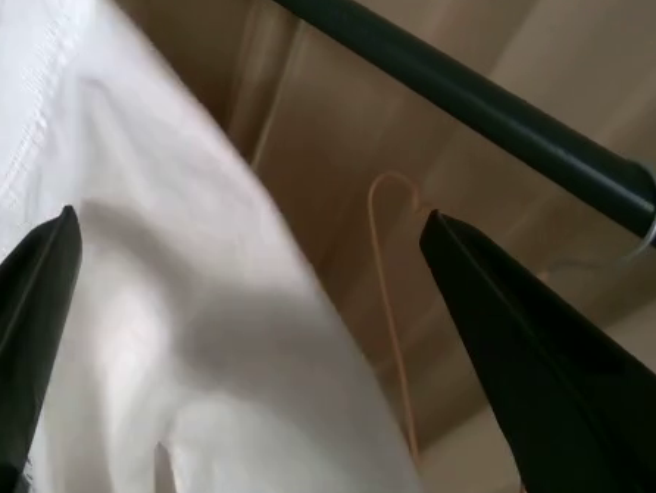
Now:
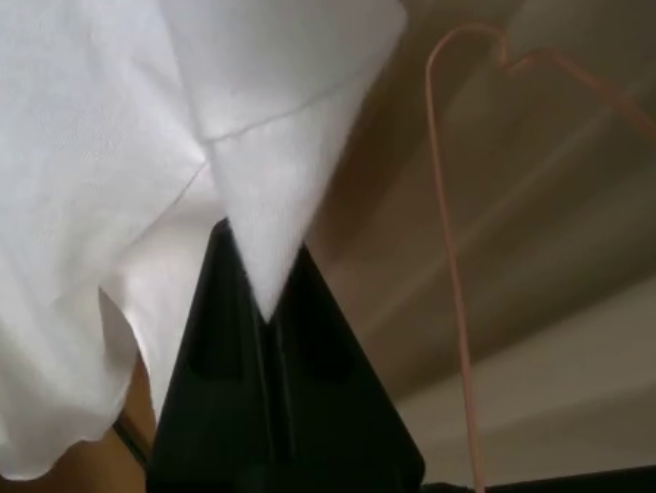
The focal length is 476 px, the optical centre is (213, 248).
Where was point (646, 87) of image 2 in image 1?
[523, 225]
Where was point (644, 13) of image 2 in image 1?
[512, 178]
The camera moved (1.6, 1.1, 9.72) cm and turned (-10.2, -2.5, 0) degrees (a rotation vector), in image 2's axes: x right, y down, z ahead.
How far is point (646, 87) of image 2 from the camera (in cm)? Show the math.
In image 1: (523, 225)
Lens distortion: too large to triangulate
Depth ≈ 30.1 cm
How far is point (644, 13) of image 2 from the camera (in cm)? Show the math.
In image 1: (512, 178)
Lens distortion: too large to triangulate
Depth ≈ 28.1 cm
